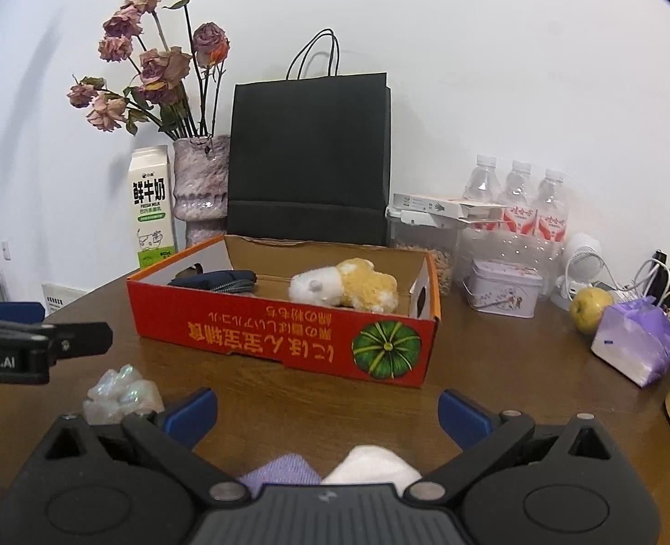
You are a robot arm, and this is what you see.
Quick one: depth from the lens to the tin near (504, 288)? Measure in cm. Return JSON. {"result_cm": 43.6}
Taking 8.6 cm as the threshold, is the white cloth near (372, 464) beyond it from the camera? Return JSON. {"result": true}
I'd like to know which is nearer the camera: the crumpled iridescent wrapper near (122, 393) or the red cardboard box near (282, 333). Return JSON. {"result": "crumpled iridescent wrapper"}
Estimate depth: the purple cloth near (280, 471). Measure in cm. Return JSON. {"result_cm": 18.7}
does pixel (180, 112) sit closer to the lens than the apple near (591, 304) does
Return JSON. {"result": false}
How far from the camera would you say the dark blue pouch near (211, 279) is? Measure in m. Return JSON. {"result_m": 0.383}
